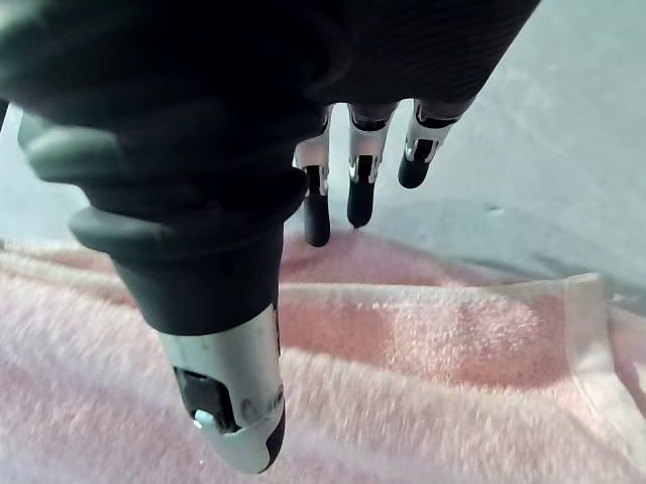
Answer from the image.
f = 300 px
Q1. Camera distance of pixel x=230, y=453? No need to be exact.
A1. roughly 8 cm

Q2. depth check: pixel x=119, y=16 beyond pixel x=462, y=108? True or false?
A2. false

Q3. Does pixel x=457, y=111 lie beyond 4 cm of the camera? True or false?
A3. true

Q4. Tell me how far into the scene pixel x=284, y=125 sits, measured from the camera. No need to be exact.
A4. roughly 5 cm

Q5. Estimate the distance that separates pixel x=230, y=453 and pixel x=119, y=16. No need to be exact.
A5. roughly 9 cm

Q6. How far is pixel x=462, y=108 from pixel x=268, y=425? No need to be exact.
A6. roughly 11 cm

